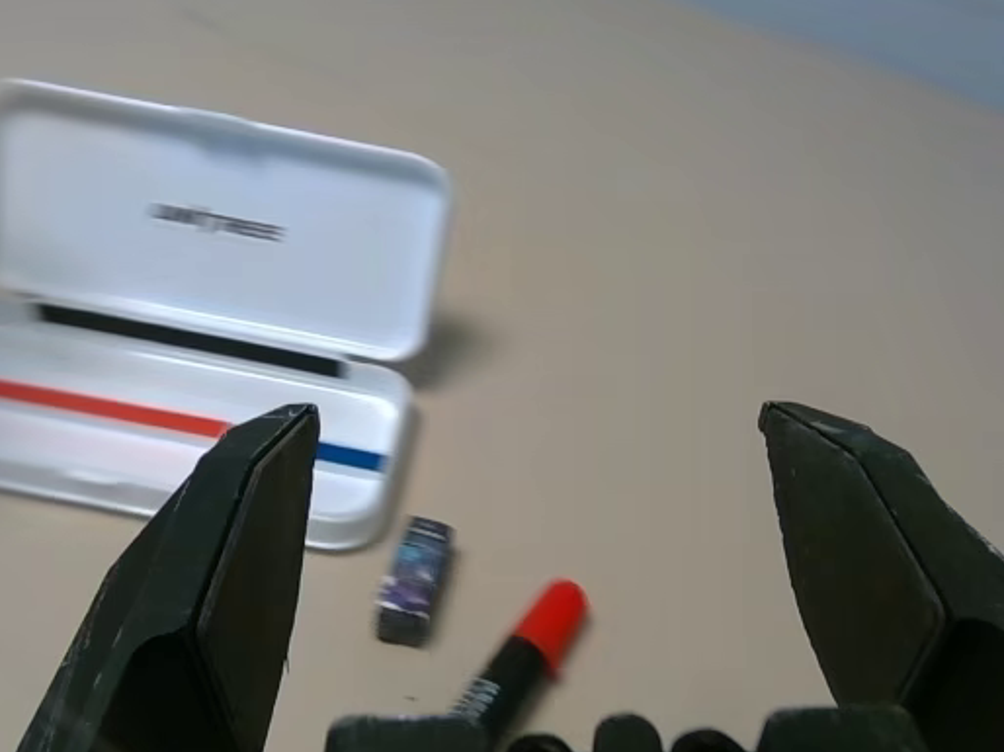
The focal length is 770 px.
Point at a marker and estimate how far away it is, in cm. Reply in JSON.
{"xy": [534, 651], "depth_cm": 23.4}
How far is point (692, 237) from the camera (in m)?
0.482
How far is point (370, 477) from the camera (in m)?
0.285
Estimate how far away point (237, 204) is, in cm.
30.3
